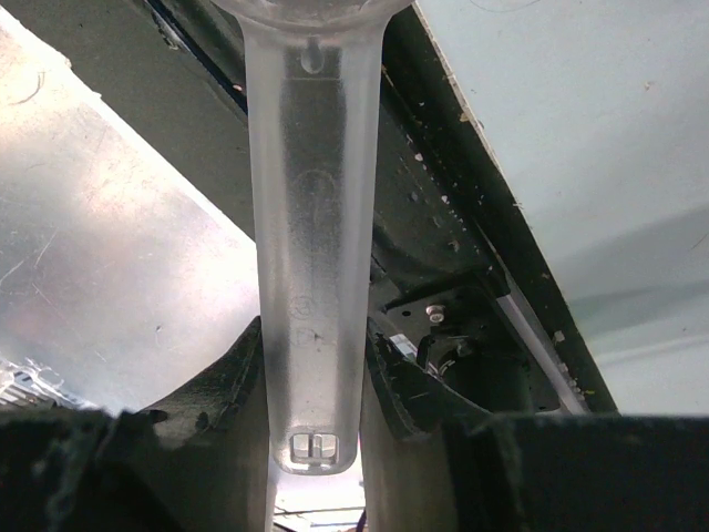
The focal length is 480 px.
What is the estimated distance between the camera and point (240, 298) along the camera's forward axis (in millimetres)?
352

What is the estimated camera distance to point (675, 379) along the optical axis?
409mm

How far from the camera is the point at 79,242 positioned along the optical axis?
0.314m

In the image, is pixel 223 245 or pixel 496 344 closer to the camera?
pixel 223 245

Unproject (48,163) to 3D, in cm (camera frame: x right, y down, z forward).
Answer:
(-17.9, -6.0, 26.4)

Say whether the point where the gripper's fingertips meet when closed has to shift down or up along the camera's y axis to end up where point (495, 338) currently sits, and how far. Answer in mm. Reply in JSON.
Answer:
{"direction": "down", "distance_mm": 35}

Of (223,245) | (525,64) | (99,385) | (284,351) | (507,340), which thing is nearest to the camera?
(284,351)

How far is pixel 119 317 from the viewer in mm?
381

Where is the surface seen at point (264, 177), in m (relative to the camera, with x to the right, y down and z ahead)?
(-0.017, -0.017, 0.090)

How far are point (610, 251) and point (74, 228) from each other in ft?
1.126

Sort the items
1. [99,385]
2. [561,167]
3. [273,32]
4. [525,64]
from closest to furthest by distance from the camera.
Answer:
[273,32] → [525,64] → [561,167] → [99,385]

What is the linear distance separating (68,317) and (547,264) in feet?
1.234

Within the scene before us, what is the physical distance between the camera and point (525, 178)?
0.869 ft

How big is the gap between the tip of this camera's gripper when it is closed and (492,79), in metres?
0.148

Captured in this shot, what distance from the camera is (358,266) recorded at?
100mm

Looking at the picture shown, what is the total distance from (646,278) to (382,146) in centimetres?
20.0

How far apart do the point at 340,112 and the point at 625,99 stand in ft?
0.648

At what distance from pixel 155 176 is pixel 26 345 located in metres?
0.286

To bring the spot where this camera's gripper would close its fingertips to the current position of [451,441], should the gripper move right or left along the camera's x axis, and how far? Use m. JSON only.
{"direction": "right", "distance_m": 0.021}

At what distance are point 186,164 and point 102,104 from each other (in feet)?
0.167

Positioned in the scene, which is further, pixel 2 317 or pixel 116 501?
pixel 2 317

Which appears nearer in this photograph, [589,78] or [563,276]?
[589,78]

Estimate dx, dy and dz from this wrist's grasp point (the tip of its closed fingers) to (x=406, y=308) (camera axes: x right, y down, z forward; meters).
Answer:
(0.048, 0.012, 0.196)

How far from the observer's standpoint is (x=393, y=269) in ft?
1.049

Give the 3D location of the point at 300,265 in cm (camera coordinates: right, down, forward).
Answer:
(-1.1, 0.0, 9.7)

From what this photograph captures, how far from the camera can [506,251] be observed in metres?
0.326

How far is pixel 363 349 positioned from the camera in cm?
11.2
